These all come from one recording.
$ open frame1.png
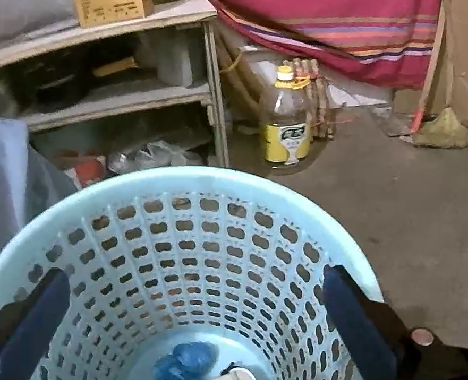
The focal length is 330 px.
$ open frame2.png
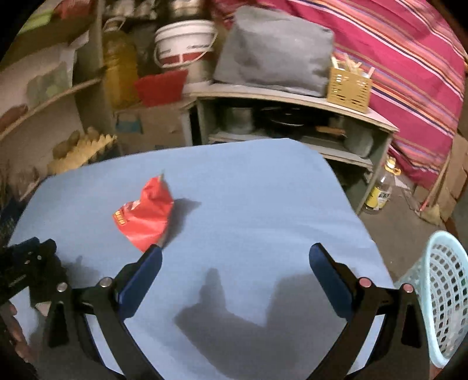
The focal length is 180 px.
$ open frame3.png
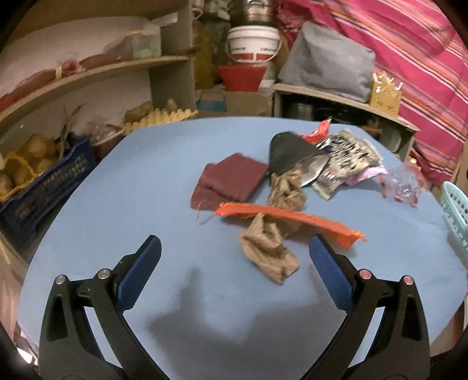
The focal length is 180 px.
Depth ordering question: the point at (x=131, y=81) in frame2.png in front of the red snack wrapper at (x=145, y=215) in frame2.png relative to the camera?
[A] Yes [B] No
B
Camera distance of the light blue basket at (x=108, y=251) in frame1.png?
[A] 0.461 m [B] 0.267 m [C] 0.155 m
B
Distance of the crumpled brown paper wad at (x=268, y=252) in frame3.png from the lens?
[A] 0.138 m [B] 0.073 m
A
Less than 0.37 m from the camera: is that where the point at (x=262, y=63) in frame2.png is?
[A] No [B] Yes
A
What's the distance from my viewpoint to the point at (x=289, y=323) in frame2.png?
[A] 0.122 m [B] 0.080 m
A
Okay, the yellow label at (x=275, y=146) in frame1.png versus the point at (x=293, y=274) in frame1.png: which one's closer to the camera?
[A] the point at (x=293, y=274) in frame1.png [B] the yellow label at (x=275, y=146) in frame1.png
A
